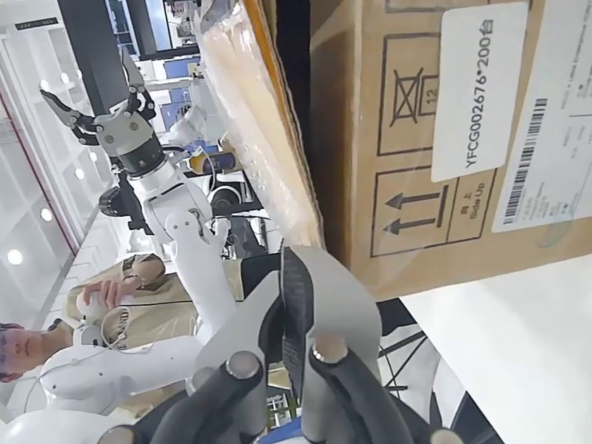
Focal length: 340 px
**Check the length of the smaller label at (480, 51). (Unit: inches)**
about 2.0 in

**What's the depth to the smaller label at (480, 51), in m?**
about 0.097 m

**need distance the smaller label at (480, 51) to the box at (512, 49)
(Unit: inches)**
about 0.4 in

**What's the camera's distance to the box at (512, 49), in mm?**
about 98 mm

